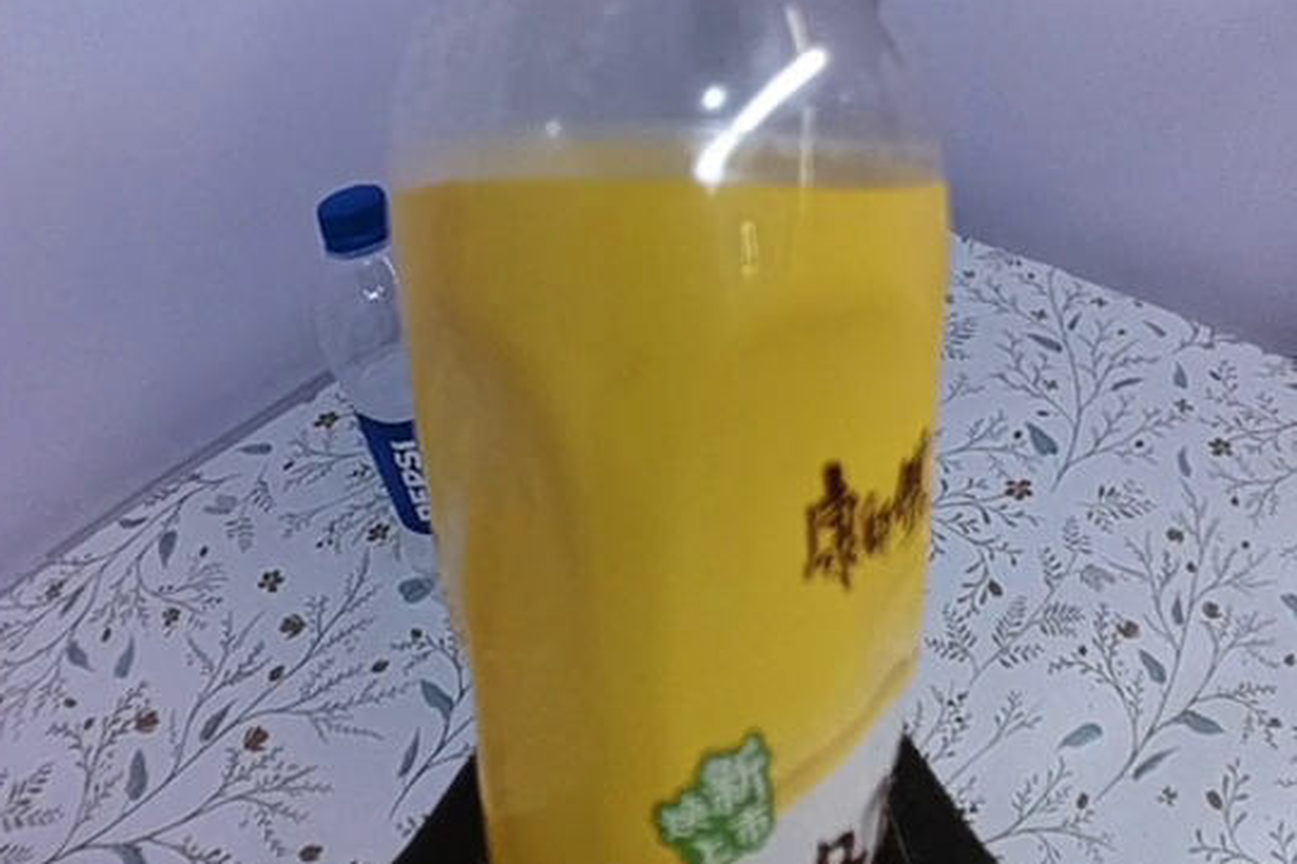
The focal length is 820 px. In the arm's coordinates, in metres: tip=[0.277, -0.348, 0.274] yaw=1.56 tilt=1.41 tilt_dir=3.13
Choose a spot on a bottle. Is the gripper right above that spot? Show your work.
Bottle: pixel (670, 196)
Spot straight below the gripper: (694, 727)
Error right in the image ≈ 0.001 m
Error up in the image ≈ -0.008 m (measured parallel to the ground, though from here the point appears above the landing spot)
Image right, in the arm's axes = (cos(yaw), sin(yaw)) = (cos(1.56), sin(1.56)) = (0.011, 1.000)
Image up, in the arm's axes = (-sin(yaw), cos(yaw)) = (-1.000, 0.011)
Move = error right * image right + error up * image up = 0.001 * (0.011, 1.000) + (-0.008) * (-1.000, 0.011) = (0.008, 0.001) m
Target = tip + move = (0.277, -0.348) + (0.008, 0.001) = (0.285, -0.347) m
Length of the move = sqrt(0.008^2 + 0.001^2) = 0.008 m
Lined up (within 0.02 m)? 0.008 < 0.02, so yes
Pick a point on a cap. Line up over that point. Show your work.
Cap: pixel (354, 215)
Spot straight below the gripper: (694, 727)
Error right in the image ≈ -0.135 m
Error up in the image ≈ 0.224 m
Image right, in the arm's axes = (cos(yaw), sin(yaw)) = (cos(1.56), sin(1.56)) = (0.011, 1.000)
Image up, in the arm's axes = (-sin(yaw), cos(yaw)) = (-1.000, 0.011)
Move = error right * image right + error up * image up = -0.135 * (0.011, 1.000) + 0.224 * (-1.000, 0.011) = (-0.225, -0.133) m
Target = tip + move = (0.277, -0.348) + (-0.225, -0.133) = (0.052, -0.481) m
Length of the move = sqrt((-0.225)^2 + (-0.133)^2) = 0.261 m
Already lined up (within 0.02 m)? 0.261 >= 0.02, so no
